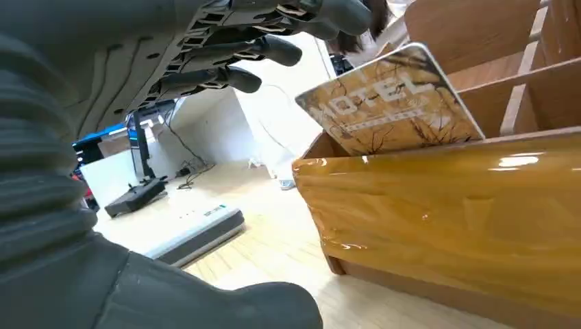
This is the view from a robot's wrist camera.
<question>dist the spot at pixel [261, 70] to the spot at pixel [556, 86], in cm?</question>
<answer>~43.4 cm</answer>
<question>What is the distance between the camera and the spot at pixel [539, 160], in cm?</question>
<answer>~7.4 cm</answer>
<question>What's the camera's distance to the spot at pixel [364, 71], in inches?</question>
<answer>~3.4 in</answer>
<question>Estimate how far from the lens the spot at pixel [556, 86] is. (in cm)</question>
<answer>~8.9 cm</answer>
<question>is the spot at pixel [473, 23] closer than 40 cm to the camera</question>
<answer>yes</answer>
